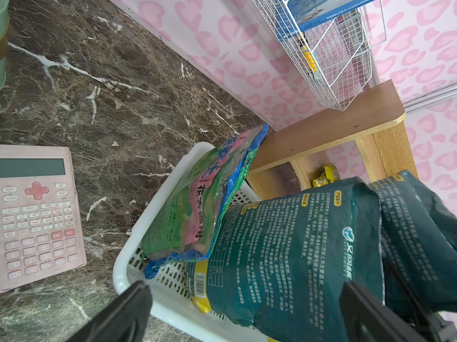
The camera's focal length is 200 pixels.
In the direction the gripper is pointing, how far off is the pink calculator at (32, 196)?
Looks like 156 mm.
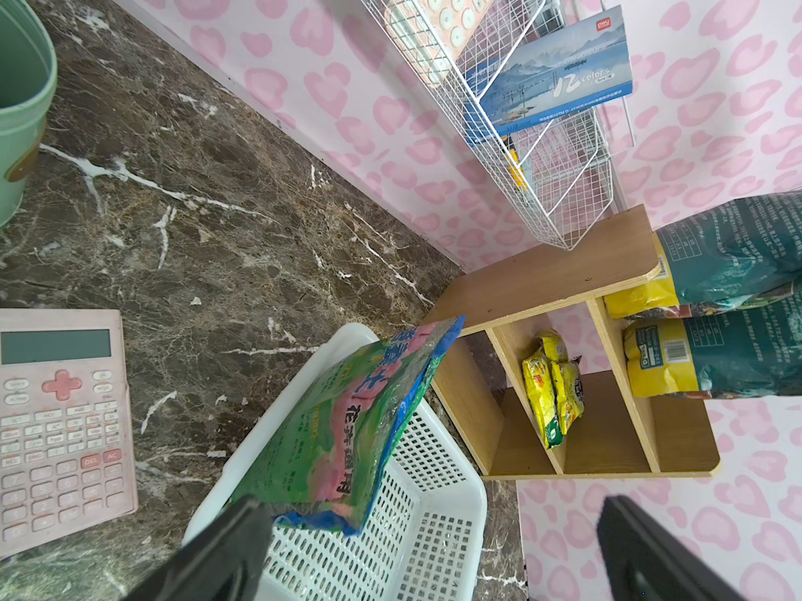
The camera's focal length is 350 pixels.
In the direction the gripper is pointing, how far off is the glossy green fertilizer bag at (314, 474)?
Looks like 117 mm.
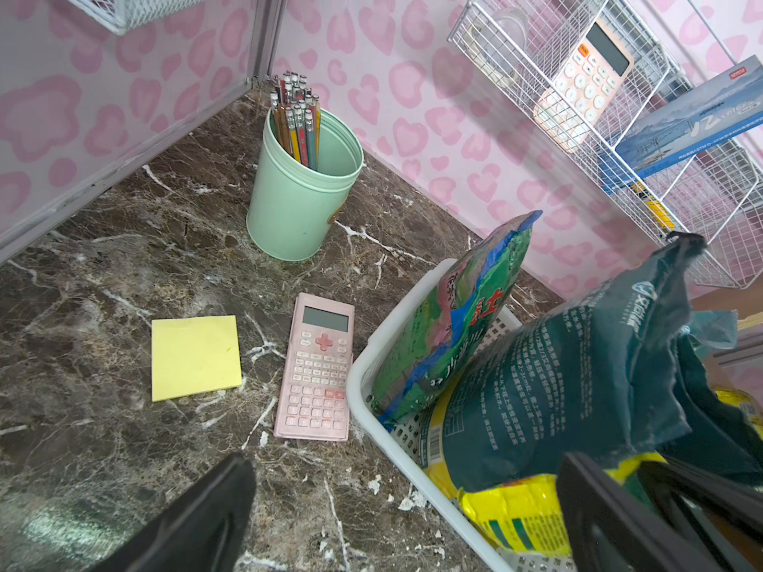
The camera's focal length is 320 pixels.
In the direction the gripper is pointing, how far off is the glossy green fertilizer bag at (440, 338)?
Looks like 170 mm.
